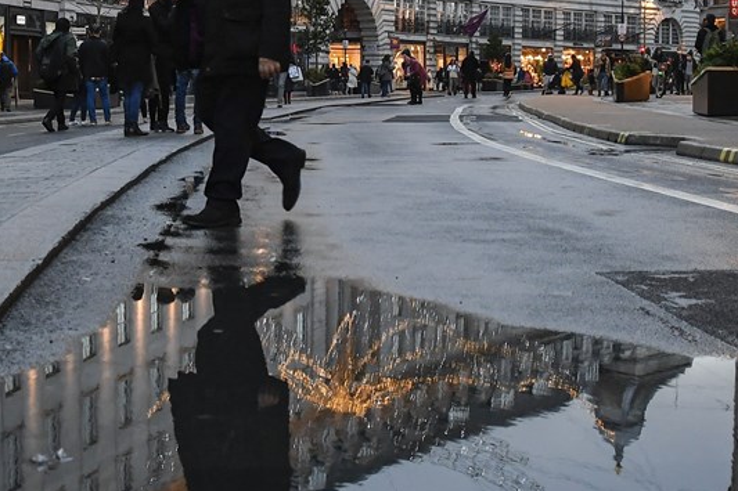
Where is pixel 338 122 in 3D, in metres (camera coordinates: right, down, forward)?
(-0.57, -2.33, 26.03)

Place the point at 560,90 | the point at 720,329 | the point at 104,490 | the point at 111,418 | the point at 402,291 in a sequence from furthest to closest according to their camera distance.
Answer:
1. the point at 560,90
2. the point at 402,291
3. the point at 720,329
4. the point at 111,418
5. the point at 104,490

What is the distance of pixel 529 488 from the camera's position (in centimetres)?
300

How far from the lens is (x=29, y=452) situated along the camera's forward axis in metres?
3.42

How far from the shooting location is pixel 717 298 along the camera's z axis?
17.4 ft

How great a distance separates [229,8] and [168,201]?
87.1 inches

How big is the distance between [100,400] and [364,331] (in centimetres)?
116

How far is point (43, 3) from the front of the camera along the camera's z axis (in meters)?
48.3

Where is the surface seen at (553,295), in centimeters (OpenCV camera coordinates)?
(73, 20, 545)

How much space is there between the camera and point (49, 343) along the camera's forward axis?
471 centimetres

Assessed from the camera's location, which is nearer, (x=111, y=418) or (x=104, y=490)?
(x=104, y=490)

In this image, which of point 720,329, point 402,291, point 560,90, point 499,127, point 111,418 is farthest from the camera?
point 560,90

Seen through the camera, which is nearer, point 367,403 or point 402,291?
point 367,403

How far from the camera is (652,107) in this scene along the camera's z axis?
30415mm

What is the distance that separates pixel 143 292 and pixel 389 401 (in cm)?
214

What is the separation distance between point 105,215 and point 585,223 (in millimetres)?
2946

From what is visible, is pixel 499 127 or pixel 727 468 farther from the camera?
pixel 499 127

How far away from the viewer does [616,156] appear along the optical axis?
14.6 metres

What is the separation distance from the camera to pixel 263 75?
24.6 feet

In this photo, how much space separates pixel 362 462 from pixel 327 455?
10 centimetres

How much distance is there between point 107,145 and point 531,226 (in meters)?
8.81

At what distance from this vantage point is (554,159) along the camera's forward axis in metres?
14.0

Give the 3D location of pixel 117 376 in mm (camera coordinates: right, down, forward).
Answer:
(-738, 385, 4178)
